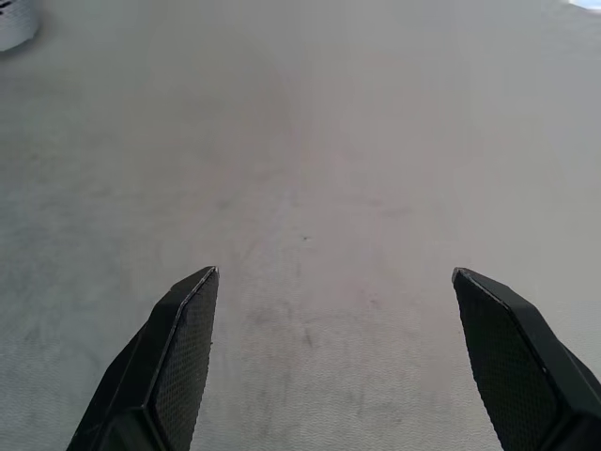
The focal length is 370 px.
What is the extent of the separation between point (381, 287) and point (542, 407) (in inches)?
4.17

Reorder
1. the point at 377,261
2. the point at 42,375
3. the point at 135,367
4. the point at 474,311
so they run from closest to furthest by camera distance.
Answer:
the point at 135,367 → the point at 474,311 → the point at 42,375 → the point at 377,261

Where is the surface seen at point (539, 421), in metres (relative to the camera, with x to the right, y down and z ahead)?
(0.045, 0.036, 0.066)

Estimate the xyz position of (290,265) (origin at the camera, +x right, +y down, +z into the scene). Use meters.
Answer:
(-0.002, 0.019, 0.175)

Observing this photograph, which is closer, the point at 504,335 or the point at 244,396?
the point at 504,335

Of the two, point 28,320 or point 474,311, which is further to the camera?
point 28,320

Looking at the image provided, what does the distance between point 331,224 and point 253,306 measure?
0.061m

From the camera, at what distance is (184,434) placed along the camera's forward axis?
0.074 metres

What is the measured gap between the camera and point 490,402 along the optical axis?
3.26 inches

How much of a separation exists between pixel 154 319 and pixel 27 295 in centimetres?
11.4

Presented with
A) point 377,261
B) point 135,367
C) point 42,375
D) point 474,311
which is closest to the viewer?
point 135,367

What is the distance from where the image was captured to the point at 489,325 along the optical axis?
0.278 ft

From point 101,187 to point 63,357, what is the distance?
8.8cm

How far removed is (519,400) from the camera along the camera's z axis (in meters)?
0.072

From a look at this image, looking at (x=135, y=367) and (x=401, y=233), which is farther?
(x=401, y=233)

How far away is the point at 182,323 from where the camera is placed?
7.7 cm

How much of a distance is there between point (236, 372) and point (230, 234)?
0.219ft

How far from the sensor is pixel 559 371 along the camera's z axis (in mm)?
65

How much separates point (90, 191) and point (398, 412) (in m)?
0.178

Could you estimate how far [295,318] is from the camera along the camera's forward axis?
15.9 centimetres

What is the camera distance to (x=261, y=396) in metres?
0.139

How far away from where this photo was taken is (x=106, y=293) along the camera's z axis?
157 mm

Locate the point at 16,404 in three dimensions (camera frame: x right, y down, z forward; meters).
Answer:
(-0.100, 0.065, 0.131)
